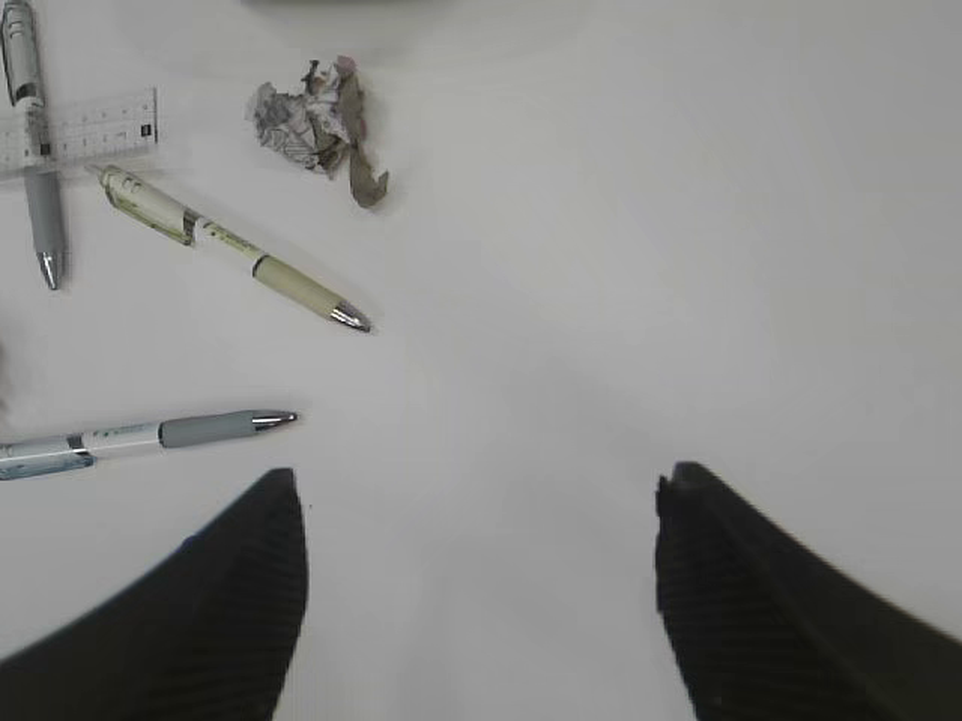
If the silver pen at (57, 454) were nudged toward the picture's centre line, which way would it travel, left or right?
right

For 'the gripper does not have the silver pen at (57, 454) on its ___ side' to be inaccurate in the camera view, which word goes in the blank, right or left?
left

